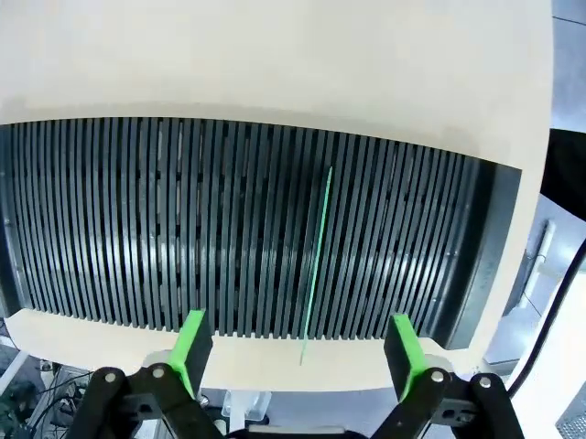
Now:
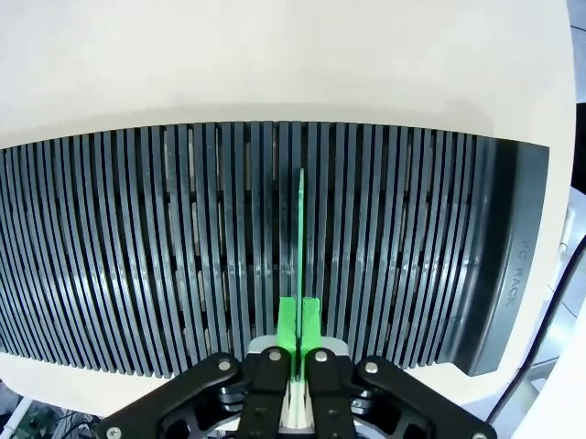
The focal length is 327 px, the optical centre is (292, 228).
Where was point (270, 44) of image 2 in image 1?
[313, 65]
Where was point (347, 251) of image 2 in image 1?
[357, 234]
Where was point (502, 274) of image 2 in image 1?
[476, 266]
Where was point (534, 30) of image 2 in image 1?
[525, 71]
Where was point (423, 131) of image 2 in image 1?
[424, 148]
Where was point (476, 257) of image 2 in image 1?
[456, 250]
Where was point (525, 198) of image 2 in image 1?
[498, 207]
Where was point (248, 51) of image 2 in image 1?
[295, 68]
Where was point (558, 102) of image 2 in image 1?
[537, 132]
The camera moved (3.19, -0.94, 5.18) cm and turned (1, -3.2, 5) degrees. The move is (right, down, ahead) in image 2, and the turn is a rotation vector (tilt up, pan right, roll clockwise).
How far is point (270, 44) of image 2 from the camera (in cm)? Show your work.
Same point in image 1: (313, 65)
Lens distortion: too large to triangulate
Estimated depth: about 18.0 cm
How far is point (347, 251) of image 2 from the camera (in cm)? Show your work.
Same point in image 1: (357, 234)
Lens distortion: small
Without the rotation = (357, 234) rotated by (-1, 3.2, -5) degrees = (377, 233)
Disparity in x = 377 - 347 = 30 px
Pixels from centre = 377 - 292 = 85 px
Depth = (focal length * move right - pixels from centre * move ahead) / disparity = (327 * 3.19 - 85 * 5.18) / 30 = (1043.13 - 440.3) / 30 = 602.83 / 30 = 20.1 cm
